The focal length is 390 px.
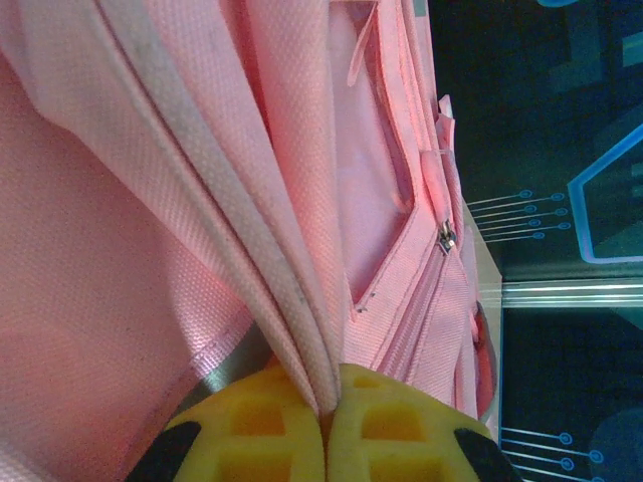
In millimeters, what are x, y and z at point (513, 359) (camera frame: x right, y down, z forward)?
(367, 228, 740)

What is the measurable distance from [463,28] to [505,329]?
59.5 centimetres

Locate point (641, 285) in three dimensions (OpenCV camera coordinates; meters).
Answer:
(0.553, 0.078, 0.669)

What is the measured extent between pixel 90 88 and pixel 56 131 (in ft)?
0.061

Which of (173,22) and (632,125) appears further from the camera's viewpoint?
(632,125)

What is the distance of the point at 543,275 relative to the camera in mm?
743

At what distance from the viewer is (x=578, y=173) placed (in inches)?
20.43

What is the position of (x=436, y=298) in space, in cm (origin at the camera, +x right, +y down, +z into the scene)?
(5.6, 2.8, 18.9)

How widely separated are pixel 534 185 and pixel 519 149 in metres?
0.078

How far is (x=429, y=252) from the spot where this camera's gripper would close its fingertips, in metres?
0.125

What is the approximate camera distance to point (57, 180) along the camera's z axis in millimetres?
75

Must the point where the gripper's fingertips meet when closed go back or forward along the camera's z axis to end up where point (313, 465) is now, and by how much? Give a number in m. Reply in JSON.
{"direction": "back", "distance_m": 0.039}

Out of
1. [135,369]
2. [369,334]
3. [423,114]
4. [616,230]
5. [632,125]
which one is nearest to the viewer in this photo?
[135,369]

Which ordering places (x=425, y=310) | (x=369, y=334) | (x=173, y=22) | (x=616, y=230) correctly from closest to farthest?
(x=173, y=22)
(x=369, y=334)
(x=425, y=310)
(x=616, y=230)

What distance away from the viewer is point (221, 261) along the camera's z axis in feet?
0.230

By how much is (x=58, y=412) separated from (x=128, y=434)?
0.014 metres

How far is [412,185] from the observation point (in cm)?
20.4

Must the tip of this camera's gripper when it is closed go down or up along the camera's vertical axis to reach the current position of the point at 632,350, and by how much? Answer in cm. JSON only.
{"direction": "down", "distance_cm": 15.1}

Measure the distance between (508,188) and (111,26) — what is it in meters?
0.601

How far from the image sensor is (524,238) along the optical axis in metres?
0.663

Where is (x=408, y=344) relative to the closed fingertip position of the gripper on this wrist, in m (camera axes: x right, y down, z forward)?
(0.034, 0.009, 0.067)

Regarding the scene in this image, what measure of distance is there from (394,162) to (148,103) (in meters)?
0.158

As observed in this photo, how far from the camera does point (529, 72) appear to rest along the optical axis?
0.418m

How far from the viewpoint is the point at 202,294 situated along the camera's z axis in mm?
87

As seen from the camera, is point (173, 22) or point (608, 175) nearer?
point (173, 22)

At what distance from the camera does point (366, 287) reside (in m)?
0.152

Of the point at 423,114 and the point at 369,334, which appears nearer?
the point at 369,334
